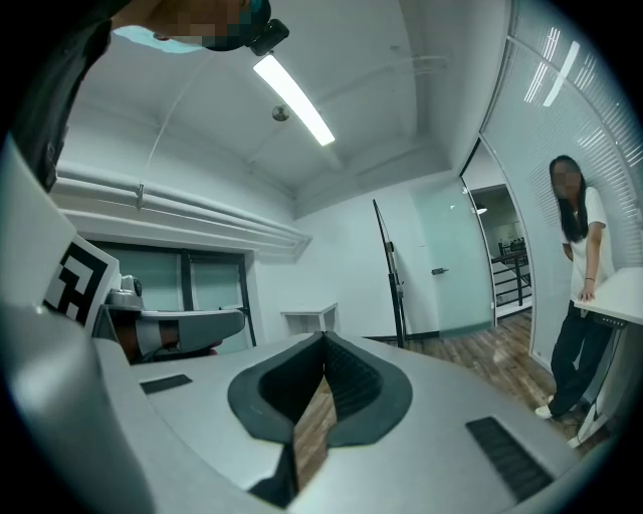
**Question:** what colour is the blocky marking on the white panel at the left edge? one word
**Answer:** black

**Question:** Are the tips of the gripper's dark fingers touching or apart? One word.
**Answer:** touching

**Question:** Depth to pixel 328,319, please. Report lengths in meters. Digits only.
**Answer:** 2.69

**Question:** Checking: how far is pixel 256,325 from my camera right now in meters? Digits only.
**Answer:** 2.12

**Question:** Could you estimate how far the spot at 391,284 is from the camera in meters? Digits only.
**Answer:** 0.99

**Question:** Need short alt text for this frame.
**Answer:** Fisheye gripper view of a white room with two people

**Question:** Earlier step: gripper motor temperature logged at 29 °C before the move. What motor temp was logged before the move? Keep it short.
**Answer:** 29 °C

